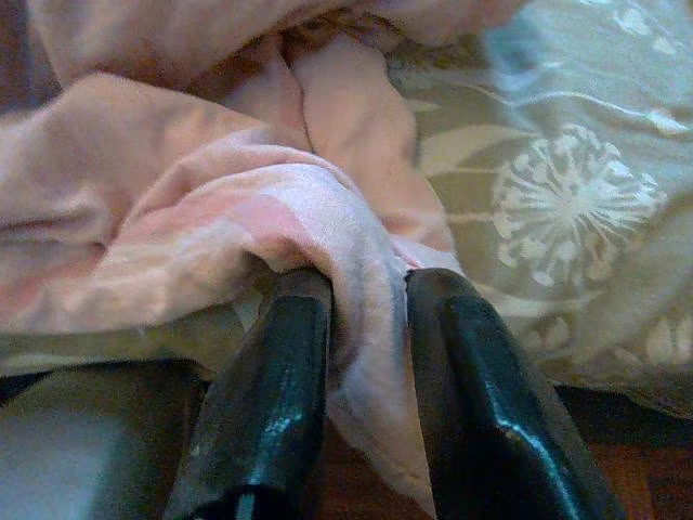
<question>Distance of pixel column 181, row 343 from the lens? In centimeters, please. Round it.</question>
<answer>About 15 centimeters.</answer>
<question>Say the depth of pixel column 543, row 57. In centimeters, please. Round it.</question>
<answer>About 24 centimeters.</answer>
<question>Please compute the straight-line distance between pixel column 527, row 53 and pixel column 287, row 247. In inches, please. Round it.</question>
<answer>About 9 inches.</answer>
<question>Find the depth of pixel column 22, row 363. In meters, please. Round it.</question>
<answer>About 0.15 meters.</answer>
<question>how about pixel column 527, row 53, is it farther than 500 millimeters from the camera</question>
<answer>No.</answer>
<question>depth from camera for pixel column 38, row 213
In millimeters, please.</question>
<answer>About 127 millimeters.</answer>
